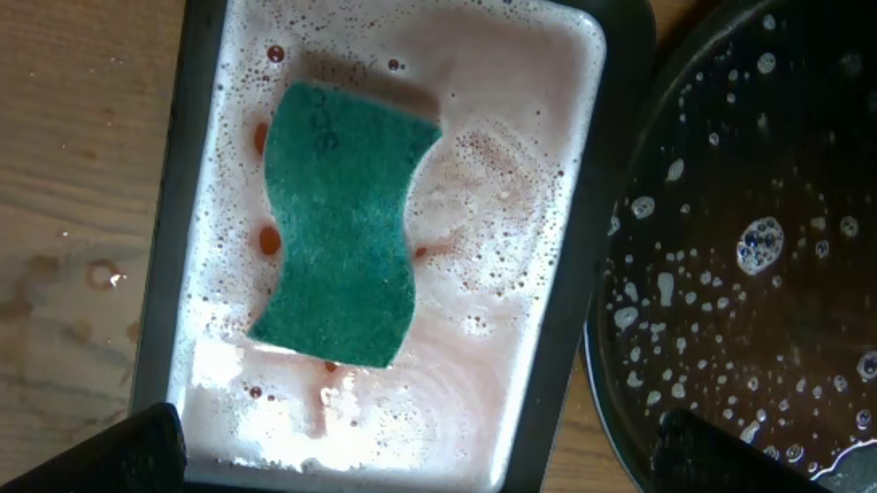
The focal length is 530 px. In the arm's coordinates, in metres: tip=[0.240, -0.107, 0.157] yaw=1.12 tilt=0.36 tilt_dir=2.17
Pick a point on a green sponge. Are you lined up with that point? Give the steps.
Green sponge: pixel (345, 145)
Where the gripper would land: (359, 279)
Error right in the picture ≈ -0.006 m
Error up in the picture ≈ 0.057 m
Picture right, in the arm's axes = (cos(yaw), sin(yaw)) = (cos(1.12), sin(1.12)) = (0.436, 0.900)
Picture up, in the arm's axes = (-sin(yaw), cos(yaw)) = (-0.900, 0.436)
Move = error right × picture right + error up × picture up = -0.006 × (0.436, 0.900) + 0.057 × (-0.900, 0.436) = (-0.054, 0.019) m
Target = tip + move = (0.240, -0.107) + (-0.054, 0.019) = (0.186, -0.088) m
Length of the move = √((-0.054)² + 0.019²) = 0.057 m
Lined up (within 0.02 m)? 0.057 ≥ 0.02, so no
